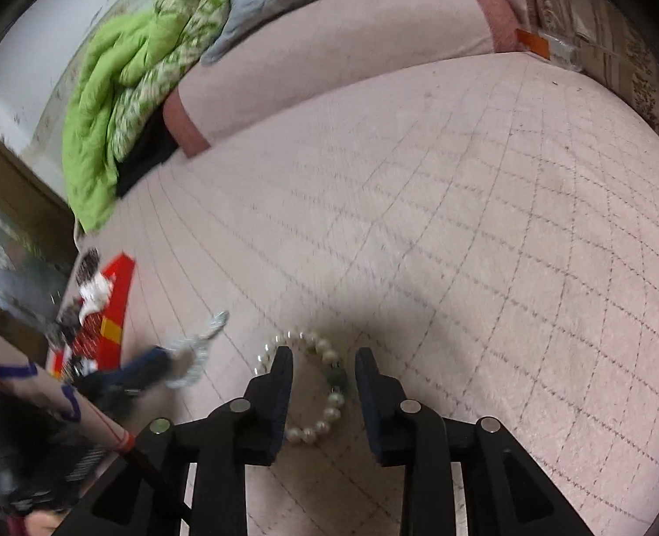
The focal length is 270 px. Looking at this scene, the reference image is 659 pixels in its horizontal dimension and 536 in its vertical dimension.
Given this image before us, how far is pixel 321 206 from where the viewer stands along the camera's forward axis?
9.05 inches

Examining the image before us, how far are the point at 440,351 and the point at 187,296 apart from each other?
231 millimetres

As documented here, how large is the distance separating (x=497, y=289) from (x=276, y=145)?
1.059 feet

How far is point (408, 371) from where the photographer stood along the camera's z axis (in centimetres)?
13.2

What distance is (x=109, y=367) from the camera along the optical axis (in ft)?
0.705

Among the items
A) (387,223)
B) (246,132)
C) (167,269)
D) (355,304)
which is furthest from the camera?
(246,132)

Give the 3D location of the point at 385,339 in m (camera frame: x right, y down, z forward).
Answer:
(0.032, 0.040, 0.148)

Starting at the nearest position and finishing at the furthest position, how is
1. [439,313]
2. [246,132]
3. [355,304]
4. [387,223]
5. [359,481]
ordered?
[359,481] → [439,313] → [355,304] → [387,223] → [246,132]

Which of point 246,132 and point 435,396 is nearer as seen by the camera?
point 435,396

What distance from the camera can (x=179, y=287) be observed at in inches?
10.03

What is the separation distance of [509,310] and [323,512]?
0.151m

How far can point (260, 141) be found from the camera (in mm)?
375

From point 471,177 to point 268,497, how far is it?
26.1 cm

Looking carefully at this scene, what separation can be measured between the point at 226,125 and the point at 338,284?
472mm

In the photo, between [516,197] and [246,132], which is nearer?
[516,197]

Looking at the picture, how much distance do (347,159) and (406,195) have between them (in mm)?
86

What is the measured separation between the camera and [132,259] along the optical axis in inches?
14.14

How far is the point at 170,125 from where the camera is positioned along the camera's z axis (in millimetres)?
474

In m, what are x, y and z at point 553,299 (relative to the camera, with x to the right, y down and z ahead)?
(0.128, 0.015, 0.114)

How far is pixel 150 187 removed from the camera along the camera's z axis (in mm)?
504

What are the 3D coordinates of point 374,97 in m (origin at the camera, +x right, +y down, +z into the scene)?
(0.064, -0.241, 0.321)

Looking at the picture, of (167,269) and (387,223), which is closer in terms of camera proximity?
(387,223)

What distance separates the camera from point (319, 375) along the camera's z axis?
15.1 cm
